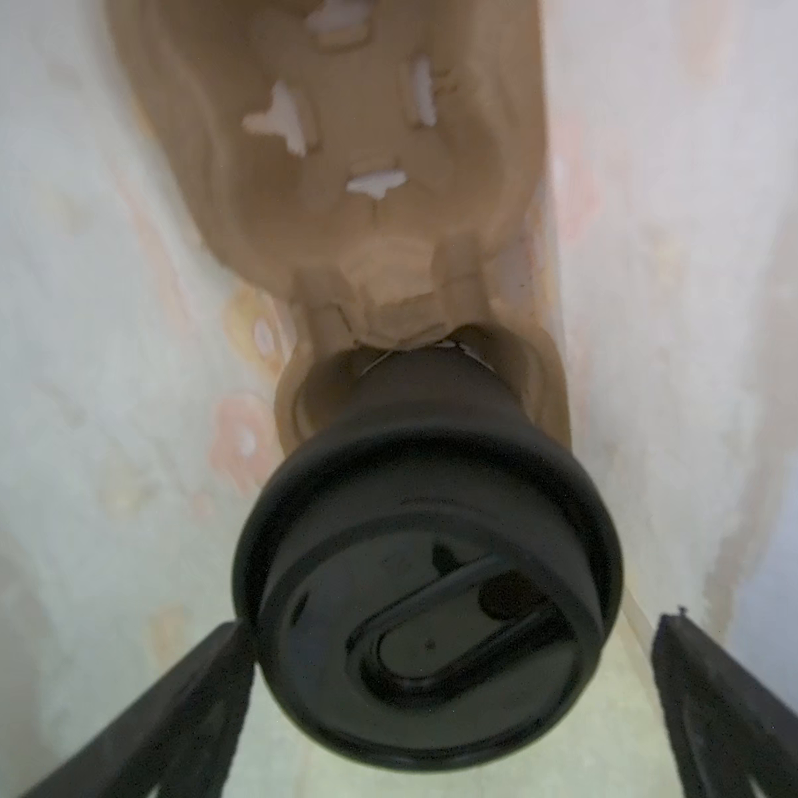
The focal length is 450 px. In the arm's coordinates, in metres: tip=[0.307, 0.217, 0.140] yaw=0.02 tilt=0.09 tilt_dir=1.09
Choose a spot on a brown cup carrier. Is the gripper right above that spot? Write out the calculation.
Brown cup carrier: at (348, 123)
Where the gripper would land: (445, 641)
Error right in the image ~ -0.028 m
Error up in the image ~ 0.103 m
Image right, in the arm's axes = (cos(yaw), sin(yaw)) = (cos(0.02), sin(0.02)) = (1.000, 0.020)
Image up, in the arm's axes = (-sin(yaw), cos(yaw)) = (-0.020, 1.000)
Move = error right * image right + error up * image up = -0.028 * (1.000, 0.020) + 0.103 * (-0.020, 1.000) = (-0.030, 0.102) m
New position = tip + move = (0.307, 0.217) + (-0.030, 0.102) = (0.277, 0.319) m
Length of the move = sqrt((-0.030)**2 + 0.102**2) = 0.106 m
Lined up (within 0.02 m)? 0.106 >= 0.02, so no
